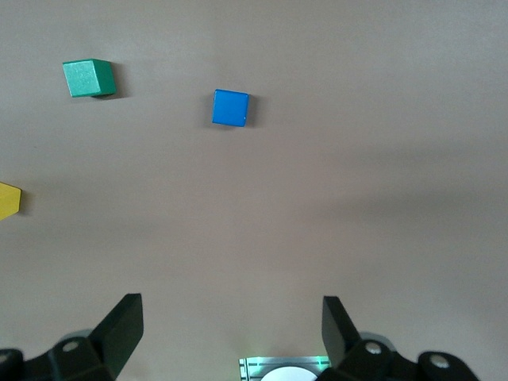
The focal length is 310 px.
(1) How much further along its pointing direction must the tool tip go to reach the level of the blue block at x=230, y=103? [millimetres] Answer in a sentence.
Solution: That'd be 319 mm.
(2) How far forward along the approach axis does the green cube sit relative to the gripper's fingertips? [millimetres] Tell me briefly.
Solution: Estimated 314 mm.
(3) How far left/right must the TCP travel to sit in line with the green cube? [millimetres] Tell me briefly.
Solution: Looks like 233 mm to the left.
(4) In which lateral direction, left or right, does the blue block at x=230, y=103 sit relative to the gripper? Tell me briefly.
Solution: Looks like left.
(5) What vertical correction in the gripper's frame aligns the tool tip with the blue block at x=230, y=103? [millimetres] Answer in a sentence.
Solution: Go 157 mm up.
